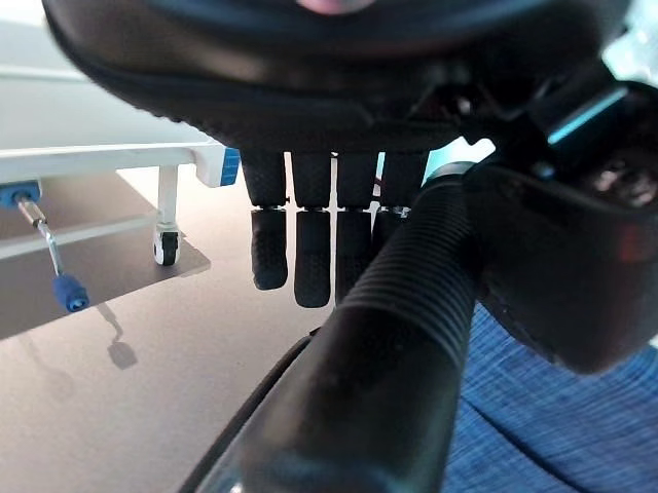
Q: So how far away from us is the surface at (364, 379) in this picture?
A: 0.06 m or so.
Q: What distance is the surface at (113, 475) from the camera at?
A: It's 0.45 m away.
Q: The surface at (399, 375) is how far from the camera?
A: Somewhere near 0.06 m.
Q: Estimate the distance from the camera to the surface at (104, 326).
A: Approximately 0.59 m.
